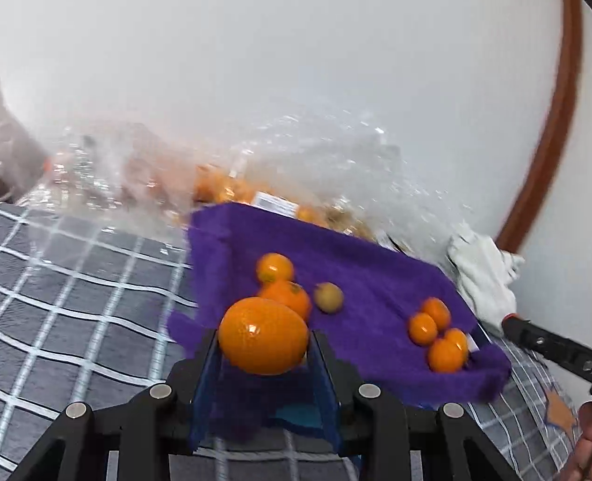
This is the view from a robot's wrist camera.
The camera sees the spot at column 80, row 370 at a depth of 5 in.
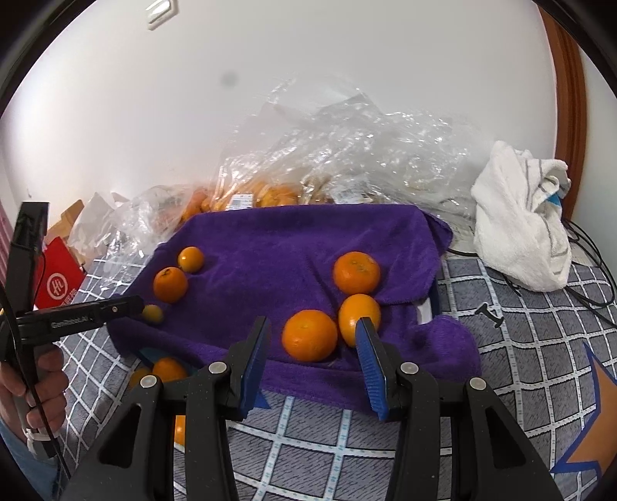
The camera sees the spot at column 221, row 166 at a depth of 15 in.
